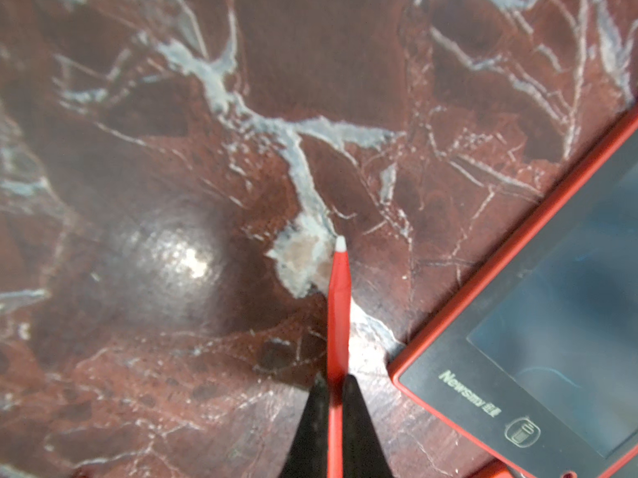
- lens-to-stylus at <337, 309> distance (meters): 0.083
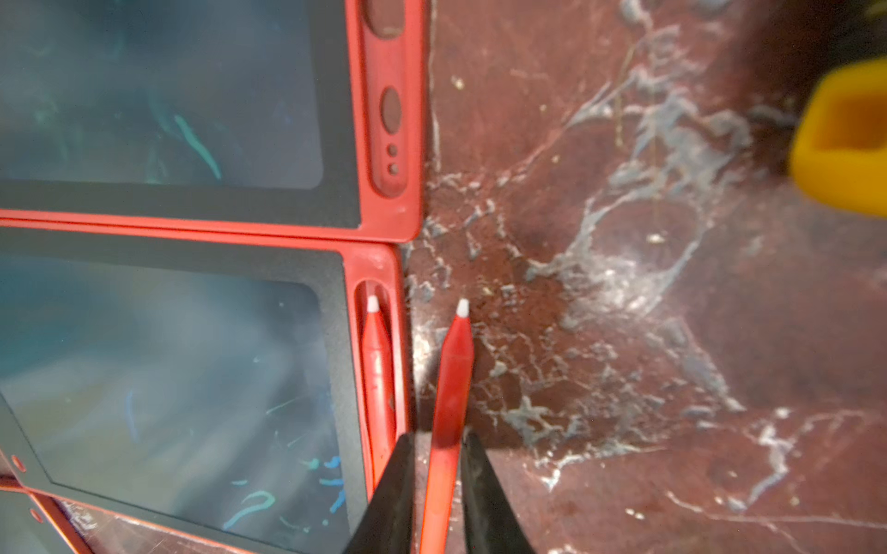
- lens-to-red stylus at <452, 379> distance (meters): 0.088
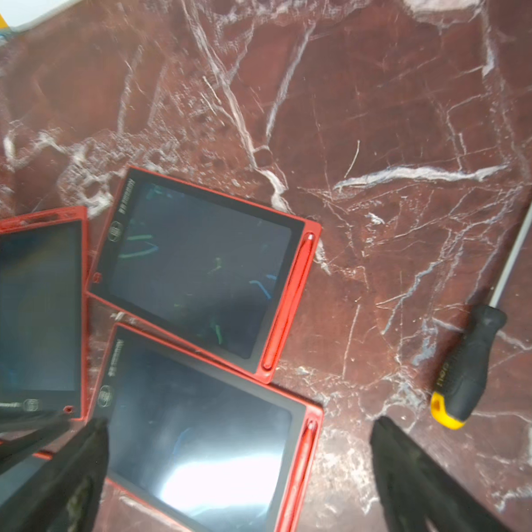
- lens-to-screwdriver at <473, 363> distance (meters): 0.212
